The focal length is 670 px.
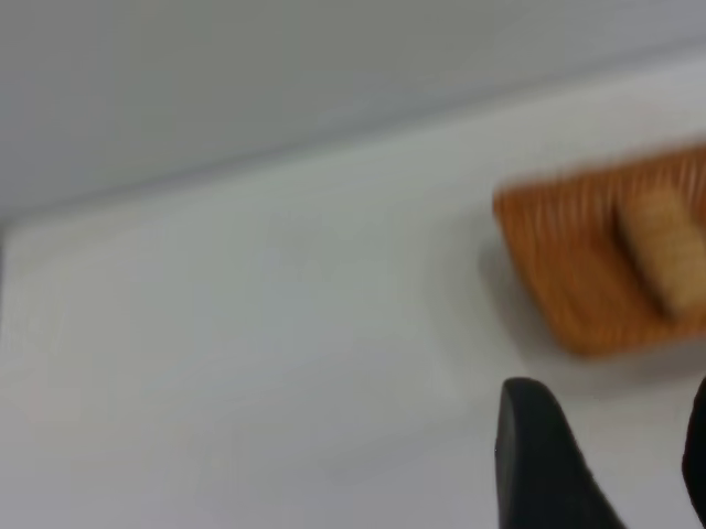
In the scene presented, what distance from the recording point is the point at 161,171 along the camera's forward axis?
717 millimetres

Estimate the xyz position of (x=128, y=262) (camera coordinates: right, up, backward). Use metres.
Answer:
(-0.223, 0.009, -0.655)

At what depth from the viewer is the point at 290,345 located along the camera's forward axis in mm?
569

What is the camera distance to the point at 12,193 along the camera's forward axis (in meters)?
0.70

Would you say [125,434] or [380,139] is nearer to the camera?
[125,434]

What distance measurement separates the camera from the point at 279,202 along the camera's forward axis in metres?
0.69

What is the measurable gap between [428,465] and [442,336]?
11.3 cm

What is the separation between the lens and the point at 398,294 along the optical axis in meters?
0.59

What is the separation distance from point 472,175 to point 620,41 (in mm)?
222

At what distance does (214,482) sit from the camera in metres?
0.49

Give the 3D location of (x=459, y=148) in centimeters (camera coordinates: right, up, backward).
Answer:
(10.3, 13.0, -70.5)

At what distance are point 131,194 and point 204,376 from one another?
0.852ft

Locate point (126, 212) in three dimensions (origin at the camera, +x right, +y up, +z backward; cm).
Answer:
(-24.2, 6.3, -70.1)

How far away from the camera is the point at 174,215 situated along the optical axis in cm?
69.1

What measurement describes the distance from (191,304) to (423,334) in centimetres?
21.2

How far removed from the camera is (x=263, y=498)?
1.581 ft

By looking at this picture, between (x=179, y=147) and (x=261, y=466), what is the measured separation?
1.168ft

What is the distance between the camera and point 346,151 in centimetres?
72.1

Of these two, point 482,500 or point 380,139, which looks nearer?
point 482,500

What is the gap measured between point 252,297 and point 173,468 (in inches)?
6.55
